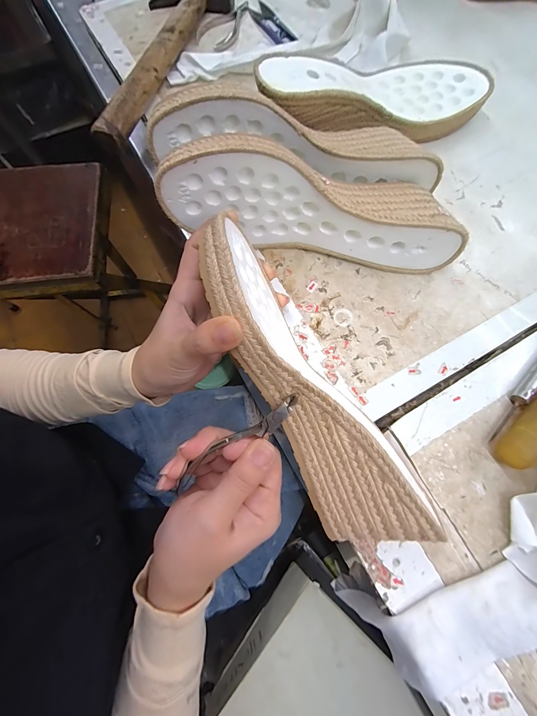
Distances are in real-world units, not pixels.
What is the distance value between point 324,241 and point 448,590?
0.951ft

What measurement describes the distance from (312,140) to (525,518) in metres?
0.335

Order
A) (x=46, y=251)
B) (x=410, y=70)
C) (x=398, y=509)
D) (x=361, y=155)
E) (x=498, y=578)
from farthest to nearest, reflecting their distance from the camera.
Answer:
(x=46, y=251)
(x=410, y=70)
(x=361, y=155)
(x=498, y=578)
(x=398, y=509)

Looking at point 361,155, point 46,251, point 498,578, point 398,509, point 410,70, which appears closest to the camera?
point 398,509

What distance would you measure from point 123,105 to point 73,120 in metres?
1.089

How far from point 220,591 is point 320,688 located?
19.2 cm

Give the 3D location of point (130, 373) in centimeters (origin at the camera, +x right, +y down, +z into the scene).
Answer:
(-10.6, 1.2, 22.6)

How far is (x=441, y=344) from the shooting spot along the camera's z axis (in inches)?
10.38

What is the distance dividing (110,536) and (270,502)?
0.136m

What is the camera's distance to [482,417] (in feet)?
0.811

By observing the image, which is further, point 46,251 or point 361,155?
point 46,251

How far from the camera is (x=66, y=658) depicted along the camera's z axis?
173mm

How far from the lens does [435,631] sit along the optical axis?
202 millimetres

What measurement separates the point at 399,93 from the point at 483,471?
0.387 metres

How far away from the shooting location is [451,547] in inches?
8.69

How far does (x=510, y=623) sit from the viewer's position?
0.626 ft

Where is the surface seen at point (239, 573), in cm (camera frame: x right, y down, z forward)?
(-3.6, 26.8, 36.5)

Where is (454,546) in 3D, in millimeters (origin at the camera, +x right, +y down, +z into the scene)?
(140, 141, 221)

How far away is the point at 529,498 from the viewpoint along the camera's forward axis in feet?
0.697

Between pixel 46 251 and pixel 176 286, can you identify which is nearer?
pixel 176 286

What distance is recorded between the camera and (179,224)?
244 mm

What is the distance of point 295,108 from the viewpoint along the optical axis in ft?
0.860

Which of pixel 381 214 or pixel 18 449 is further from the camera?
pixel 381 214
